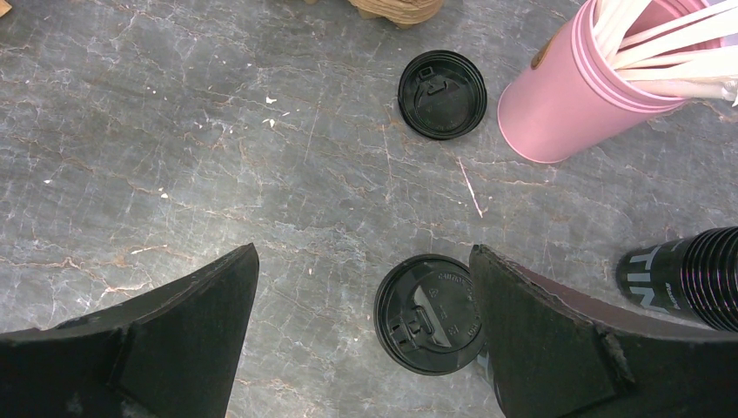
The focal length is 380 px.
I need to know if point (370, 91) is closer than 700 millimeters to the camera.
yep

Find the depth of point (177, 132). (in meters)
~0.38 meters

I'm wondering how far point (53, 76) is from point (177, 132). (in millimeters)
~138 millimeters

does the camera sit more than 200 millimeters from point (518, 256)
yep

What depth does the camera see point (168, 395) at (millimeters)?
~82 millimeters

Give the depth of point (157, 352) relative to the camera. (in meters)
~0.08 meters

